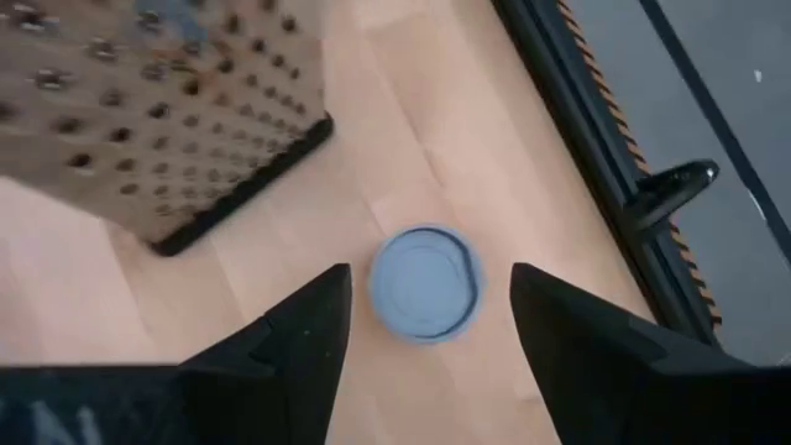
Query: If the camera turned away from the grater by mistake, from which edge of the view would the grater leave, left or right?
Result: Left
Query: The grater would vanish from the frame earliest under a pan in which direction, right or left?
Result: Right
